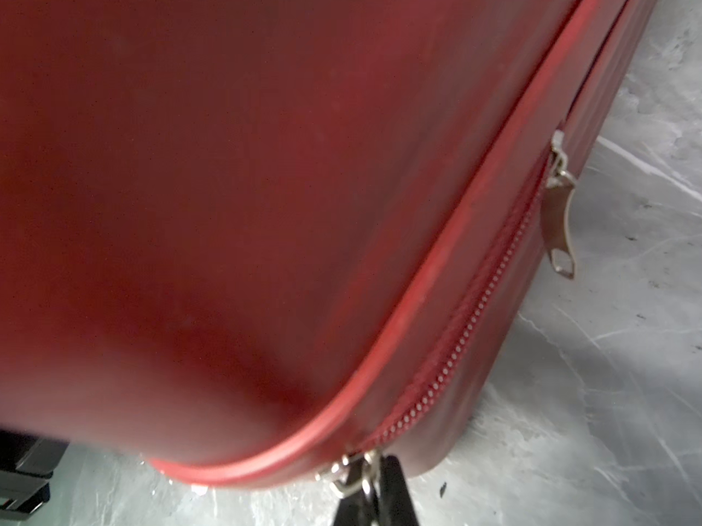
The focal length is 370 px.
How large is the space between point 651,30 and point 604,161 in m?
0.122

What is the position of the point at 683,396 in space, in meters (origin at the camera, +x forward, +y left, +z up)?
(0.156, -0.149, -0.056)

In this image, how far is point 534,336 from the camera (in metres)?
0.194

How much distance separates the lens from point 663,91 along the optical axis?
23.1 centimetres

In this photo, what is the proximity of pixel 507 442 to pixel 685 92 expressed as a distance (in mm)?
237

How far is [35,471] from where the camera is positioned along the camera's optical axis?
20.6 cm

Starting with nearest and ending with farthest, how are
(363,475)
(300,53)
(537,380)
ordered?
(300,53)
(363,475)
(537,380)

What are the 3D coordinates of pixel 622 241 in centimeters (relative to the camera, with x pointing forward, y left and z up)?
(19.8, -15.3, 1.1)

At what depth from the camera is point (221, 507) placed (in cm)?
22.6

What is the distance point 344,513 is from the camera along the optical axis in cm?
7.2

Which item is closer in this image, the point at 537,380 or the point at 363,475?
the point at 363,475

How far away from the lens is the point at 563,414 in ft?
0.564

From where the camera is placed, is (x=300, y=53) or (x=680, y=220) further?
(x=680, y=220)

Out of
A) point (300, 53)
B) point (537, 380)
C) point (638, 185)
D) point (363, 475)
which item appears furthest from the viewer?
point (638, 185)

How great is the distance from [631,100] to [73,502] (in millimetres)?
473

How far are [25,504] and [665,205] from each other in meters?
0.391

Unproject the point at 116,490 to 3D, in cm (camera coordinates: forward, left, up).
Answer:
(26.5, 16.3, -14.9)

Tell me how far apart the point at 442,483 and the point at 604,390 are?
89 millimetres

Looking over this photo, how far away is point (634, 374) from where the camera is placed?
6.58 inches

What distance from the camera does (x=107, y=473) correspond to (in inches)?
10.84

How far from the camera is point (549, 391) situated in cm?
17.9

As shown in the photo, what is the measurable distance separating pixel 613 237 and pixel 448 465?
0.149 metres

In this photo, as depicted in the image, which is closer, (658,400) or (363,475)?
(363,475)
